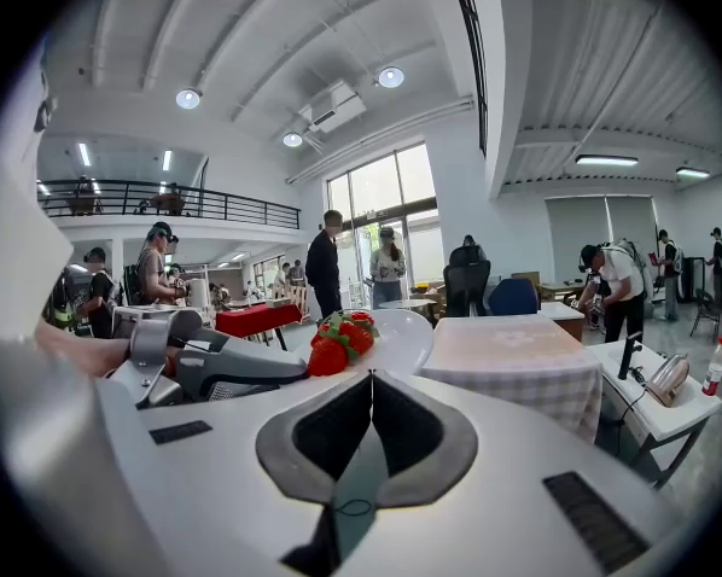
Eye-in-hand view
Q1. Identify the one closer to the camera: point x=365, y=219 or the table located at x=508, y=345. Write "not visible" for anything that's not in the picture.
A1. The table located at x=508, y=345.

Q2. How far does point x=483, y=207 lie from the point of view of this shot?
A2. Around 3.31 m.

